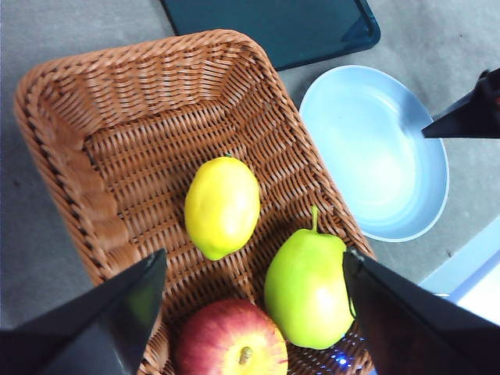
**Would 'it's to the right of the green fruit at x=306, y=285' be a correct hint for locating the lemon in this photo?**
no

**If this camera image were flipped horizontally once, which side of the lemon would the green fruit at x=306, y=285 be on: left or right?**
left

